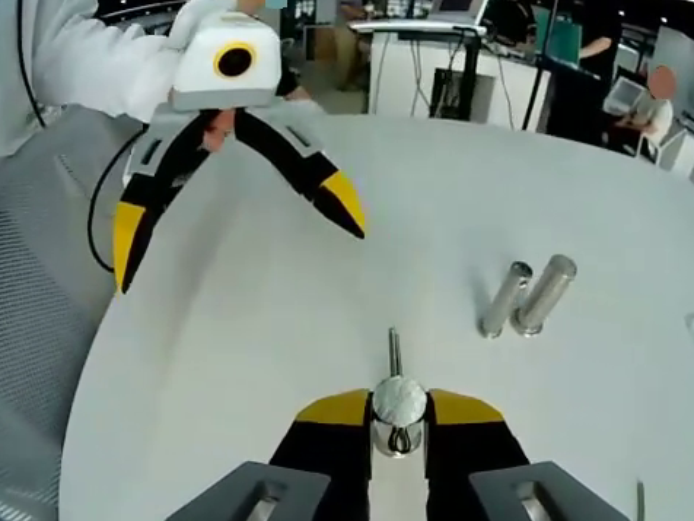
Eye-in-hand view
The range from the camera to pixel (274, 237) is 26.7 centimetres.
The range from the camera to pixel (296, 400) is 16.5 centimetres.
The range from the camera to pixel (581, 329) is 18.5 centimetres.
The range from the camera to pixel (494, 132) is 45.5 centimetres.
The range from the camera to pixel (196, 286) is 22.7 centimetres.
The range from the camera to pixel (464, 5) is 44.7 centimetres.
